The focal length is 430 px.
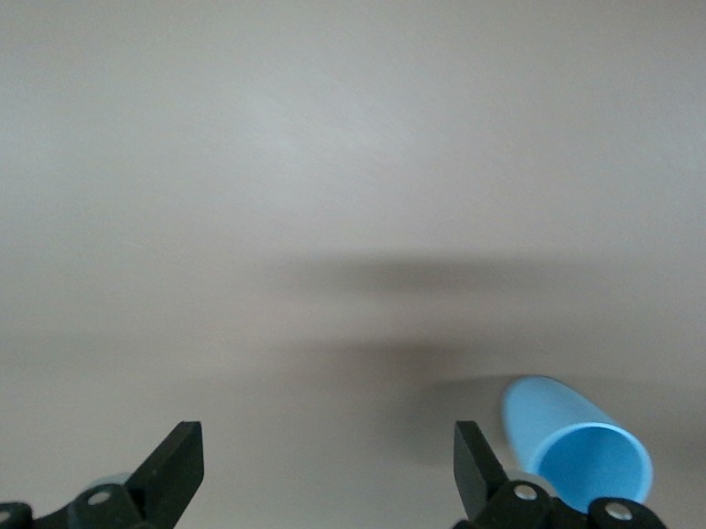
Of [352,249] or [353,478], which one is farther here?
[353,478]

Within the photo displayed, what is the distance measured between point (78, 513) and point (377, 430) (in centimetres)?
31.8

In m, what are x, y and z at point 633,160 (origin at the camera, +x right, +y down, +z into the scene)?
(0.220, -0.087, 0.336)

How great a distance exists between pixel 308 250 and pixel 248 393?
0.475ft

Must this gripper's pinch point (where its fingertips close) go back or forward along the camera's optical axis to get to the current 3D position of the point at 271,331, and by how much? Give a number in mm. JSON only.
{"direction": "forward", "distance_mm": 213}

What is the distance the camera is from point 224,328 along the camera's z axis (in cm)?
37.9

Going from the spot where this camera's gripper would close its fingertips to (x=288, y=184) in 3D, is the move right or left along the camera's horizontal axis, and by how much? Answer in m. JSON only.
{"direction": "left", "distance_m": 0.046}

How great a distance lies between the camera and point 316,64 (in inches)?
13.14

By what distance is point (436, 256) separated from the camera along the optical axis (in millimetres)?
359

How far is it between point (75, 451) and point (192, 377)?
145 millimetres

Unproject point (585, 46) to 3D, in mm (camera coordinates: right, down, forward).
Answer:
(174, -170, 323)

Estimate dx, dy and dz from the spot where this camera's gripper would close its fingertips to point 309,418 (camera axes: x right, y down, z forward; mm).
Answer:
(-33, 75, 228)

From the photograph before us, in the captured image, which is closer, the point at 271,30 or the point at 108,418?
the point at 271,30

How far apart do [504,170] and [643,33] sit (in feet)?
0.46

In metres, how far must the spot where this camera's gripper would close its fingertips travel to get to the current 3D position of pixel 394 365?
0.22

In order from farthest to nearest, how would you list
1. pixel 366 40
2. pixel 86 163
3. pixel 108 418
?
pixel 108 418 > pixel 86 163 > pixel 366 40

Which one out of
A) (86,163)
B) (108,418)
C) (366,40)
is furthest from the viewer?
(108,418)

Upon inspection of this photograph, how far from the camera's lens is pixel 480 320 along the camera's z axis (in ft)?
1.21

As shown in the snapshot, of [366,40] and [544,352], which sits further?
[544,352]

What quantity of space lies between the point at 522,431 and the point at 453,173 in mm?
205

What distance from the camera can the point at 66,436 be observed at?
40.7 cm

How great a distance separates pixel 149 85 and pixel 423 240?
0.838ft

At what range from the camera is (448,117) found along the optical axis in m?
0.34

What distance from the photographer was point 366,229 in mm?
357

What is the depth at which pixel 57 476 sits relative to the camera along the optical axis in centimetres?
41.5

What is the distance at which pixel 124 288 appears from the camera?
37.6 cm

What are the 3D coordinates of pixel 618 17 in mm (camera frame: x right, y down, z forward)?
(196, -189, 318)
